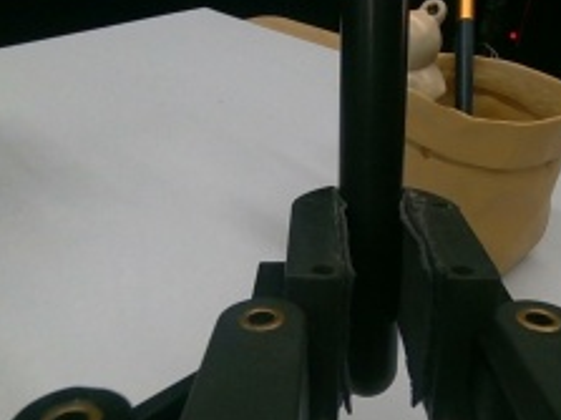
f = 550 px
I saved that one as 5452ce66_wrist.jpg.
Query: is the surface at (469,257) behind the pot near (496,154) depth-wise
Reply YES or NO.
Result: NO.
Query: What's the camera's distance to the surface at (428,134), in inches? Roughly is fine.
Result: 8 inches.
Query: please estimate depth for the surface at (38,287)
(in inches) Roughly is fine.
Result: 9 inches.
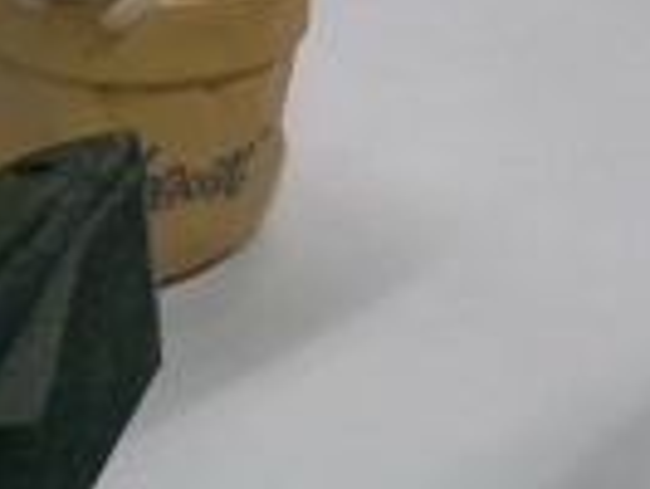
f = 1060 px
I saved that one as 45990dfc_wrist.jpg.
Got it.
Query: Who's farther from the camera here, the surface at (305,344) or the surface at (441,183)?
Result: The surface at (441,183).
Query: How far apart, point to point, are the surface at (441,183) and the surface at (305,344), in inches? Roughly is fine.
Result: 3 inches.
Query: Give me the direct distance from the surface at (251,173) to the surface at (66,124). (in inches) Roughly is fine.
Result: 2 inches.
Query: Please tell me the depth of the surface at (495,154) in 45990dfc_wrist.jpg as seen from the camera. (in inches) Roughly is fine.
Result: 13 inches.
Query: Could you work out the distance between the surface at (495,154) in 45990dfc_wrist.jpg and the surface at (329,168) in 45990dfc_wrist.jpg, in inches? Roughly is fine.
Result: 2 inches.
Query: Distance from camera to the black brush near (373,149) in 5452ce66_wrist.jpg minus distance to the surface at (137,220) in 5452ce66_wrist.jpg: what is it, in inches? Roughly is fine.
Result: -7 inches.
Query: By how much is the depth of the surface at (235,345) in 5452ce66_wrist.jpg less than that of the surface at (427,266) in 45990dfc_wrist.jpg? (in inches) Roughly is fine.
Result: 9 inches.
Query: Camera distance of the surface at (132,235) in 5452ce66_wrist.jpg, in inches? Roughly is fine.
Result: 10 inches.
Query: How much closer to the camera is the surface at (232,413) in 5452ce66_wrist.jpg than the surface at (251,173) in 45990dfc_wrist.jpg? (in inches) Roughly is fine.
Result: 8 inches.
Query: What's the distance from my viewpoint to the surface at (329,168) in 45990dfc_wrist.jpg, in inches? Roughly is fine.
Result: 13 inches.
